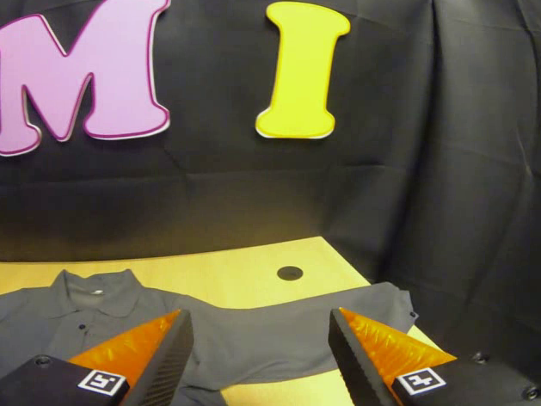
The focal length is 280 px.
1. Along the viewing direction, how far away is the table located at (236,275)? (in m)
0.575 meters
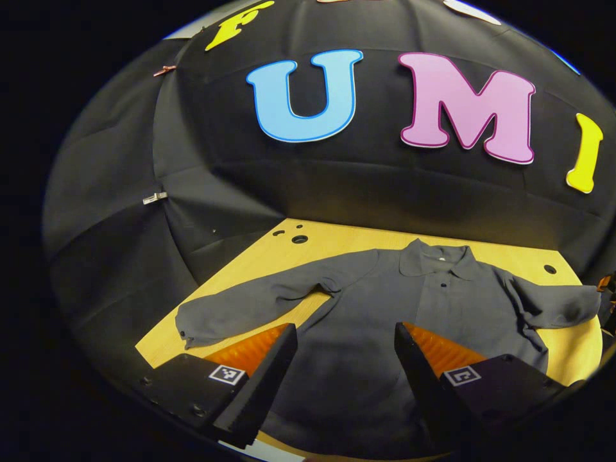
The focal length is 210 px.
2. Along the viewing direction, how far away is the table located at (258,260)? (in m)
0.576 meters
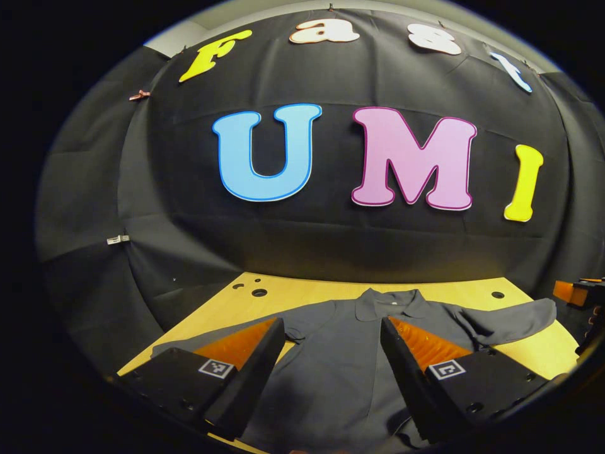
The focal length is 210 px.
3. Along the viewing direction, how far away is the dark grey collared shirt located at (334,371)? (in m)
0.292 meters
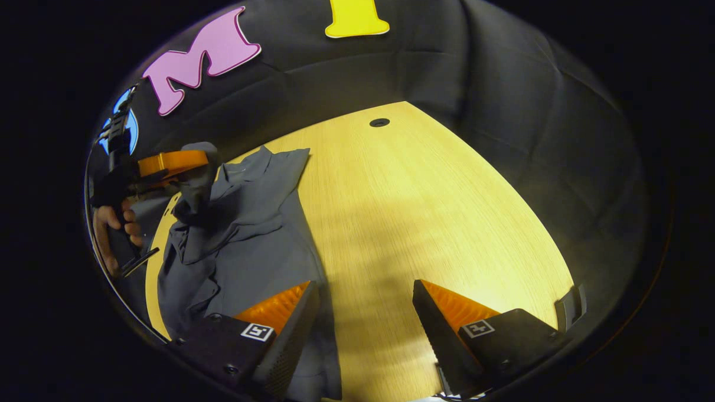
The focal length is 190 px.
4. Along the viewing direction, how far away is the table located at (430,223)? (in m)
0.242 meters
